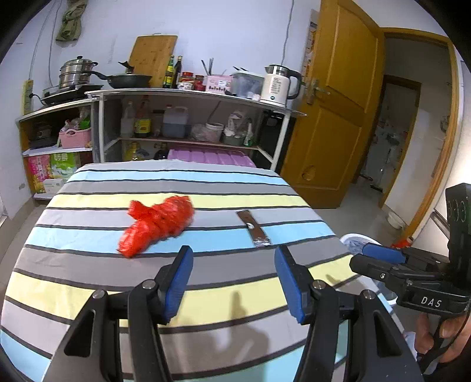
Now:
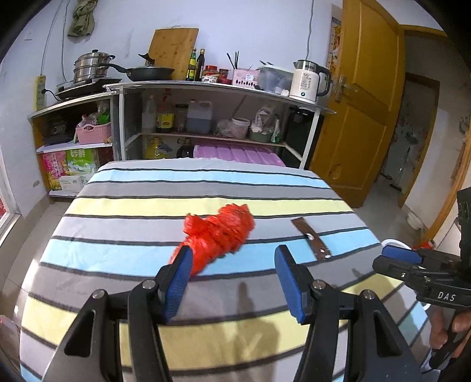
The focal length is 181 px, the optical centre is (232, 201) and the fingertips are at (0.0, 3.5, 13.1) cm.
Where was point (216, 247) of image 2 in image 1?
[156, 230]
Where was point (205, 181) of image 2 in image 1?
[164, 180]
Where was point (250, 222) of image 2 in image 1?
[188, 210]
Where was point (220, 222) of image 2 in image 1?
[159, 209]
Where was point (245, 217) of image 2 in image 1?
[183, 206]
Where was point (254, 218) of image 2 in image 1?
[201, 210]
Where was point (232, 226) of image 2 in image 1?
[169, 212]
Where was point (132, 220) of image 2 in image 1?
[99, 211]
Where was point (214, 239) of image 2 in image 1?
[154, 222]
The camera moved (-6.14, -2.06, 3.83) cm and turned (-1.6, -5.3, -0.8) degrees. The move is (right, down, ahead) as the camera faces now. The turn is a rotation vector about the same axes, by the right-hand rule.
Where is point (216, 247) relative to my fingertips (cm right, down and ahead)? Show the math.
Same point in image 1: (156, 230)
Lens distortion: too large to triangulate
Estimated depth ~ 18.7 cm
Right of the camera ~ -1.7 cm
Down from the camera ~ 4.9 cm
Offset = (right, down, depth) - fingertips = (-1.7, 4.9, 18.7) - (0.0, 3.5, 13.1) = (-1.7, 1.4, 5.6) cm
Between the fingers? no
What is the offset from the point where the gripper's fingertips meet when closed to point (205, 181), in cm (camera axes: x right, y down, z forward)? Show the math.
Same point in image 1: (164, 180)
Lens distortion: too large to triangulate
Estimated depth ~ 35.0 cm
Right of the camera = (x - centre x) * depth / focal length = (205 - 232) * 35.0 / 181 = -5.2 cm
Down from the camera = (y - centre y) * depth / focal length = (181 - 201) * 35.0 / 181 = -3.9 cm
Offset = (right, down, depth) - fingertips = (-5.2, -3.9, 35.0) - (0.0, 3.5, 13.1) = (-5.2, -7.4, 21.9) cm
Between the fingers? no
